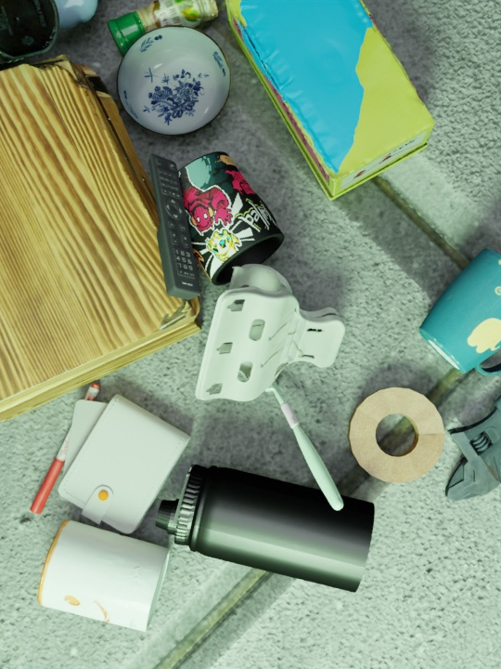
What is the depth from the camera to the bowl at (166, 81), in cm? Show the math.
Opposite edges: (116, 81), (230, 81)
Real size across the line of sight ≈ 11.7 cm
Size in pixels = 230 - 116 = 114 px
Focal length ≈ 850 px
Distance = focal length × real size / size in pixels = 850 × 11.7 / 114 = 87.2 cm
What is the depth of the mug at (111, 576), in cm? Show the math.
Opposite edges: (46, 560), (158, 592)
Real size across the line of sight ≈ 11.2 cm
Size in pixels = √((158 - 46)² + (592 - 560)²) = 116 px
Distance = focal length × real size / size in pixels = 850 × 11.2 / 116 = 82.1 cm
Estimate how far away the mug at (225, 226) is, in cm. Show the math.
Opposite edges: (199, 157), (257, 263)
Real size across the line of sight ≈ 11.8 cm
Size in pixels = √((257 - 199)² + (263 - 157)²) = 121 px
Distance = focal length × real size / size in pixels = 850 × 11.8 / 121 = 82.9 cm
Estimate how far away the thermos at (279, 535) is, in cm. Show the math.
Opposite edges: (160, 502), (369, 553)
Real size across the line of sight ≈ 20.6 cm
Size in pixels = √((369 - 160)² + (553 - 502)²) = 215 px
Distance = focal length × real size / size in pixels = 850 × 20.6 / 215 = 81.4 cm
